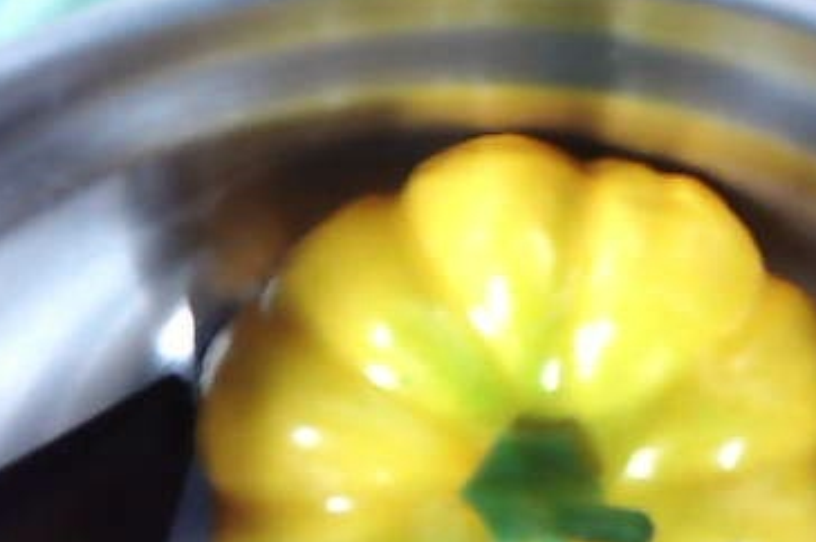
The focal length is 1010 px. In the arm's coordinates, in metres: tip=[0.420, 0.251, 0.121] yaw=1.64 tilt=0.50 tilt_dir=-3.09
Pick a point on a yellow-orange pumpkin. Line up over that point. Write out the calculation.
Yellow-orange pumpkin: at (532, 415)
Where the gripper would land: (546, 407)
Gap right in the picture ≈ -0.002 m
Gap up in the picture ≈ 0.001 m
Picture right, in the arm's axes = (cos(yaw), sin(yaw)) = (cos(1.64), sin(1.64)) = (-0.069, 0.998)
Picture up, in the arm's axes = (-sin(yaw), cos(yaw)) = (-0.998, -0.069)
Move = gap right · picture right + gap up · picture up = -0.002 · (-0.069, 0.998) + 0.001 · (-0.998, -0.069) = (-0.001, -0.002) m
Goal = tip + move = (0.420, 0.251) + (-0.001, -0.002) = (0.419, 0.249) m
Length of the move = √((-0.001)² + (-0.002)²) = 0.002 m
Lined up already (within 0.02 m)? 0.002 < 0.02, so yes
